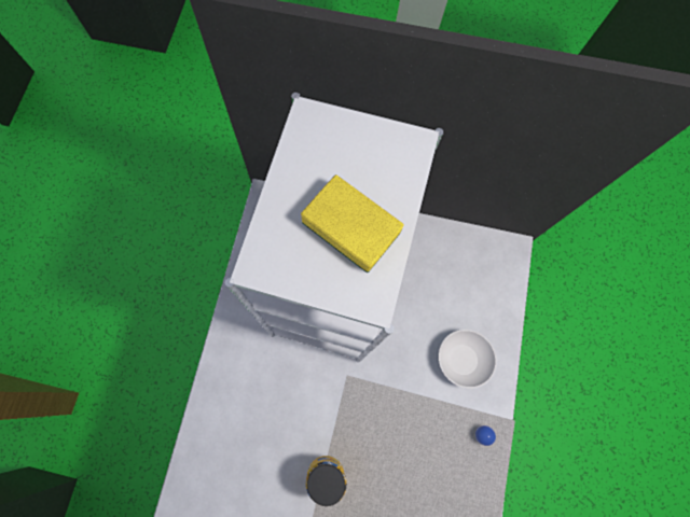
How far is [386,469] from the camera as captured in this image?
105.4 cm

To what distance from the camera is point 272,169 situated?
2.129 ft

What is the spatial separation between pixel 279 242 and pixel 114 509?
171.4cm

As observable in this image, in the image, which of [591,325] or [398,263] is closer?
[398,263]

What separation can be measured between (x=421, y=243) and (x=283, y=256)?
0.652 m

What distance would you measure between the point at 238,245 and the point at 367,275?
64.6 cm

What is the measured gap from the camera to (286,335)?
110.9 cm

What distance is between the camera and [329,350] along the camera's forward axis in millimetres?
1104

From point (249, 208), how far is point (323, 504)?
0.707 m

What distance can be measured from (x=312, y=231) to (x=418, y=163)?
0.178 metres

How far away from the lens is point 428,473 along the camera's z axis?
1.056 meters

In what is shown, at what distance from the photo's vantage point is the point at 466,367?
1121 mm

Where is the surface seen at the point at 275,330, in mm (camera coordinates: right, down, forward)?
(-166, 170, 1111)

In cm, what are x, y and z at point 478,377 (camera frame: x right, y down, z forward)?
(30.4, 27.3, 110.2)

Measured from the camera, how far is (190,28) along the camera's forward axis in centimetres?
240.0

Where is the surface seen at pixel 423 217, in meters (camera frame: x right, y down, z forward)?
(0.199, -0.107, 1.227)

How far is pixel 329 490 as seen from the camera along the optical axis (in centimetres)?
92.5

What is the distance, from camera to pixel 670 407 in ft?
6.499

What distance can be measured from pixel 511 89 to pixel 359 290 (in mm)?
394
